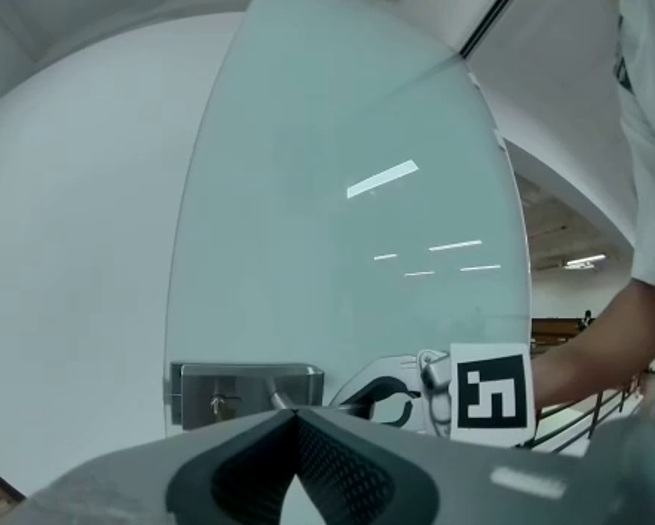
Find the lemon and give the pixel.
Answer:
not found
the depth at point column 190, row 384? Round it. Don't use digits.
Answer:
twenty centimetres
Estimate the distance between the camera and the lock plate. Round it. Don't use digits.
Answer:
twenty-two centimetres
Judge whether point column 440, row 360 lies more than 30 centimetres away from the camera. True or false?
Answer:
false
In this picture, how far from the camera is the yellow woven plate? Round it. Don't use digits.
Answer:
no yellow woven plate in view
